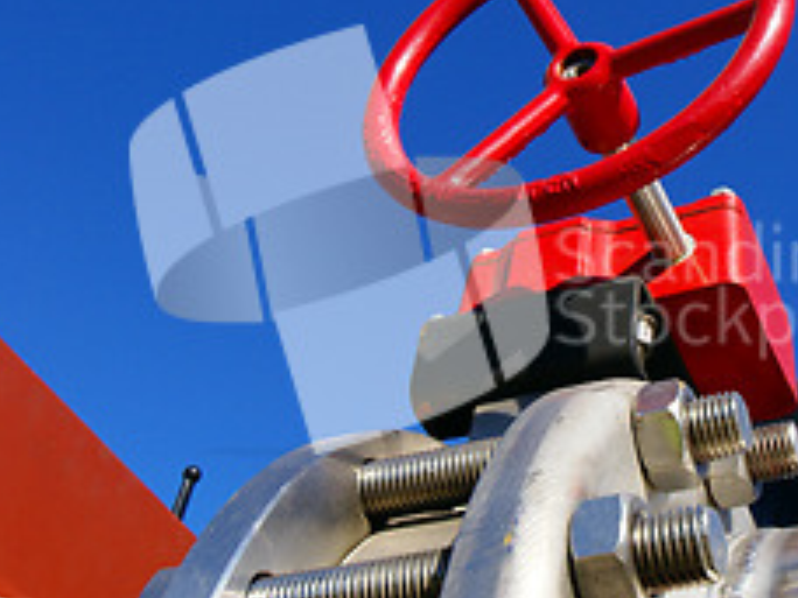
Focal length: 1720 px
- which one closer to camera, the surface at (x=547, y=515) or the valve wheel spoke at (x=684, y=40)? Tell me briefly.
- the surface at (x=547, y=515)
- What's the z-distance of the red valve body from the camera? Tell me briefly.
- Roughly 65.6 cm.
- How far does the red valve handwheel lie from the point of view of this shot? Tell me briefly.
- Roughly 69.9 cm.
